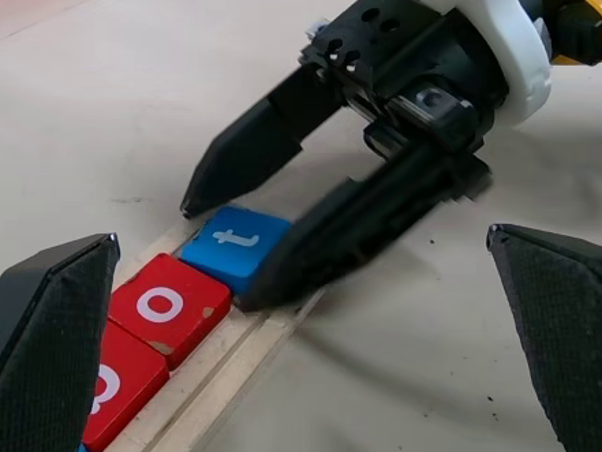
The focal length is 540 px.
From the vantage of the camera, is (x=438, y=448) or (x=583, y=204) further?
(x=583, y=204)

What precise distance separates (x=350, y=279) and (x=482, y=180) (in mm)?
55

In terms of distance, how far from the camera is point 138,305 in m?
0.166

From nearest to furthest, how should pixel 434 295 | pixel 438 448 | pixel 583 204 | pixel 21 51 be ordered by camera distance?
1. pixel 438 448
2. pixel 434 295
3. pixel 583 204
4. pixel 21 51

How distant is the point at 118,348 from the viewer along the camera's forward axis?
153 millimetres

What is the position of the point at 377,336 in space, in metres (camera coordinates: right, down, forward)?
(0.024, 0.035, 0.173)

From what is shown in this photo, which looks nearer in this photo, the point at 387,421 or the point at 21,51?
the point at 387,421

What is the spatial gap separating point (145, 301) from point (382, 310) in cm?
7.7

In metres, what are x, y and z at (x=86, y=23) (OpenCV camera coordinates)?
(-0.148, -0.140, 0.358)

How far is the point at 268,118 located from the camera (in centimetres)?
20.1

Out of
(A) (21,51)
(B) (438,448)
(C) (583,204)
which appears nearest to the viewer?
(B) (438,448)

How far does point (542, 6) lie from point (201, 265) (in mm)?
135

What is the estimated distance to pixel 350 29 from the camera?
0.177 metres

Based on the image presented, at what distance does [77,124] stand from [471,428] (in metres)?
0.217

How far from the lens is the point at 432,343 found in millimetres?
171

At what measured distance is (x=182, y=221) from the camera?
20.7 cm

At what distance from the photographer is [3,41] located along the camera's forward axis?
1.097 ft

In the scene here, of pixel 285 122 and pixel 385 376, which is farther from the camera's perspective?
pixel 285 122

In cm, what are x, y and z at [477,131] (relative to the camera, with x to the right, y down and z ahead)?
(5.1, -2.8, 16.1)

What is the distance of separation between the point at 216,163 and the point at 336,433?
0.337 ft

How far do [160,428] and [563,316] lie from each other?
0.107 metres

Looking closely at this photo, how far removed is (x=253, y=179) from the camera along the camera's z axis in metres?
0.208

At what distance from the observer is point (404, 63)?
0.521 ft
